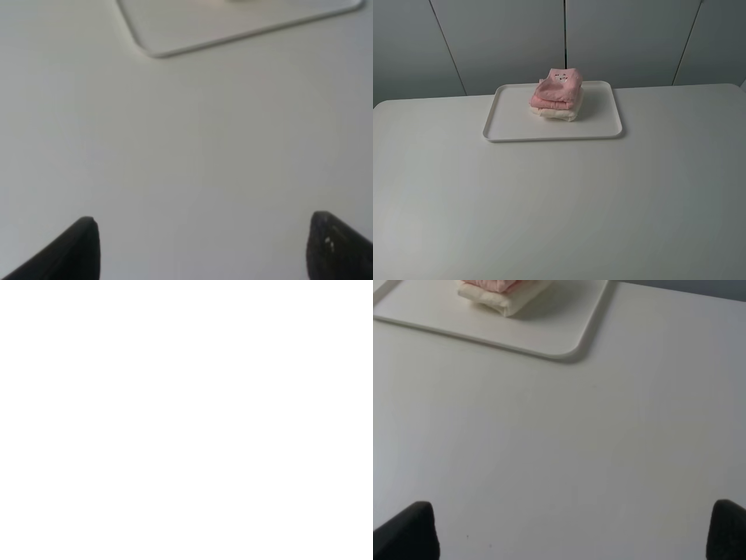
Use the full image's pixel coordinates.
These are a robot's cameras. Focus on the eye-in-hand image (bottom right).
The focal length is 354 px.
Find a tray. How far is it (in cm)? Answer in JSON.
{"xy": [548, 333], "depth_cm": 54.8}
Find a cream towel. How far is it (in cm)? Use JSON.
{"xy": [509, 297], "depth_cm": 54.5}
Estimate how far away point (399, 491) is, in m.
0.396
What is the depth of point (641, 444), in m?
0.431
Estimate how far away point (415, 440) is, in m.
0.435
